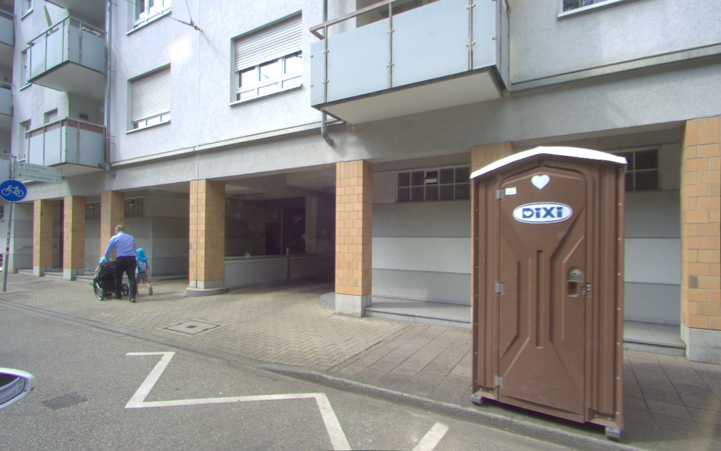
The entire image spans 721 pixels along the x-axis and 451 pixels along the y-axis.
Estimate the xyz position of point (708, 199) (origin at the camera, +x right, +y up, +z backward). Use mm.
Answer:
(4108, 380, -4360)

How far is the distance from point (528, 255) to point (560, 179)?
0.64 m

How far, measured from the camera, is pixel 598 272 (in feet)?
9.27

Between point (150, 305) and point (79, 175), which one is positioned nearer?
point (150, 305)

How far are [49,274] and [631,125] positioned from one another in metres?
17.9

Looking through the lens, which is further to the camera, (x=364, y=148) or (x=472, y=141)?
(x=364, y=148)

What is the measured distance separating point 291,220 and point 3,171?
11867 mm

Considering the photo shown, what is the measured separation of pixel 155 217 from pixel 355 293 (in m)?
9.16

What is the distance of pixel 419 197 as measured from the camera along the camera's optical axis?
25.3ft

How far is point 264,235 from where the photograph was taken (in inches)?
667

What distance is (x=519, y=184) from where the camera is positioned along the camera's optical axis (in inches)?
123

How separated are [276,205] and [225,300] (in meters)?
8.71

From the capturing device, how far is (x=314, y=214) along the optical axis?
1309 centimetres

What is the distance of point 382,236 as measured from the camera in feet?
26.4

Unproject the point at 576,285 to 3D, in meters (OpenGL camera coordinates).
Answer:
(1.70, -0.40, -2.92)

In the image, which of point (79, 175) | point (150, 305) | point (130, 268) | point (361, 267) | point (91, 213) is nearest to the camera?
point (361, 267)

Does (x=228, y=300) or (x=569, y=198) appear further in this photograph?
(x=228, y=300)

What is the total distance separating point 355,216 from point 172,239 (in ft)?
29.9

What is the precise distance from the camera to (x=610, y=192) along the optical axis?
282 cm

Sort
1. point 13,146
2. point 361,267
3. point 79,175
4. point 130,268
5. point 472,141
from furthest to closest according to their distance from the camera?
point 13,146, point 79,175, point 130,268, point 361,267, point 472,141

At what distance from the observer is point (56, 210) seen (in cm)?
1648

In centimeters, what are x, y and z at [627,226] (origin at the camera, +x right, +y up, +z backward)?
(196, 4, -272)

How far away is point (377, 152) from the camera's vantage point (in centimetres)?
662
